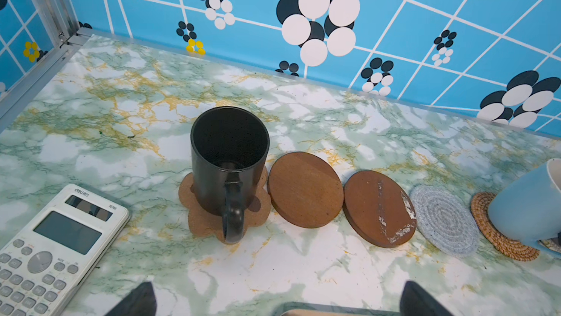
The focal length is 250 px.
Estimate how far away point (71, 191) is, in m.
0.281
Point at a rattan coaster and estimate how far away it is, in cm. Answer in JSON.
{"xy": [511, 247], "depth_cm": 37.3}
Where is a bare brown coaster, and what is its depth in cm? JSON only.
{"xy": [377, 204], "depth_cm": 36.4}
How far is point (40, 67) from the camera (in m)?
0.431
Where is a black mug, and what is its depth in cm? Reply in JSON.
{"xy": [229, 134], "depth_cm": 30.5}
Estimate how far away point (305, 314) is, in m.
0.263
